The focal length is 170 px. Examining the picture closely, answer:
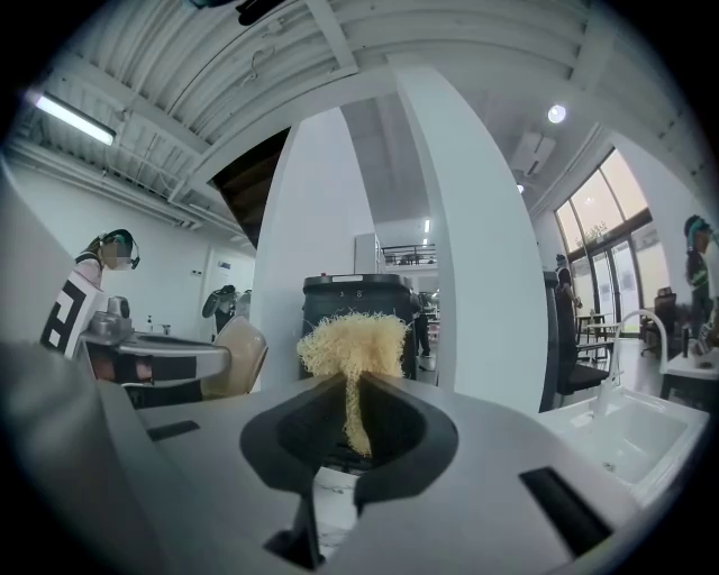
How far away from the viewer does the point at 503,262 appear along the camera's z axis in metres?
0.264

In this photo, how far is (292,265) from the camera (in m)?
0.948

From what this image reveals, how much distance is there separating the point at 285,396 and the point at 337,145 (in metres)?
2.305

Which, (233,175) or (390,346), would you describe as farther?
(233,175)

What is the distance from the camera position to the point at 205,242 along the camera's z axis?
2.465 m

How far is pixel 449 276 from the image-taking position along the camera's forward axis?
32.8 cm

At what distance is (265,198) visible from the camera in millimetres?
1698

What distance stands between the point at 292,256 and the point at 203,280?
2837 mm

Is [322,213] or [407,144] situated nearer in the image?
[322,213]

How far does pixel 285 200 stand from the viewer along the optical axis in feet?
2.887

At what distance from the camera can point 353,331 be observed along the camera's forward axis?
0.109 meters

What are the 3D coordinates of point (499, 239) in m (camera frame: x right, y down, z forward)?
(0.288, -0.102, 0.271)

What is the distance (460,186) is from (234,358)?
0.498 metres

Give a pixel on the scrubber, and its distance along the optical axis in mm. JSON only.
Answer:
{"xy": [351, 341], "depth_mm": 107}

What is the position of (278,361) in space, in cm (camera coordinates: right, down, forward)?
(-40.0, 36.6, 80.0)

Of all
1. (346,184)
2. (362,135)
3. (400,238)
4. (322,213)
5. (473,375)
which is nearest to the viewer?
(473,375)

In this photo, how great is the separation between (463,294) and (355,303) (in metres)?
0.465

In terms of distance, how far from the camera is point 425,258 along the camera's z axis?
522.8 centimetres
